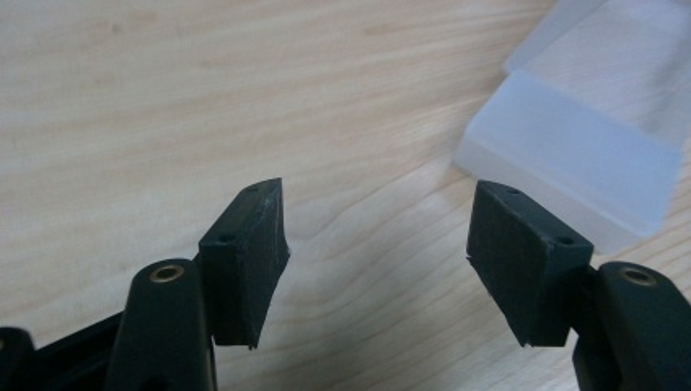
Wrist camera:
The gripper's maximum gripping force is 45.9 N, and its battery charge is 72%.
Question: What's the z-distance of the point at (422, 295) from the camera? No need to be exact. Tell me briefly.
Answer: Somewhere near 13 cm.

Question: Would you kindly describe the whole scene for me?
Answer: Two black gripper jaws reach in from the bottom of the view, held apart over a pale wooden surface. A translucent, whitish case lies at the upper right, partly cut off by the edge of the photo. Nothing is being held between the jaws.

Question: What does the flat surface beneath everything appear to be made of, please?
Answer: It appears to be made of light-coloured wood.

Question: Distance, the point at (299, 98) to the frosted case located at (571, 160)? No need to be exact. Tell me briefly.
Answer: Roughly 12 cm in a straight line.

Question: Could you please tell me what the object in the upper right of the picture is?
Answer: A translucent whitish case

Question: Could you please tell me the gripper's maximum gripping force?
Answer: 45.9 N

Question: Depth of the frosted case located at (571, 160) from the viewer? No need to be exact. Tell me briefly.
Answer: Roughly 13 cm from the viewpoint.

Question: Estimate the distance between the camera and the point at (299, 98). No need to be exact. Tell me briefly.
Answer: Looks like 17 cm.

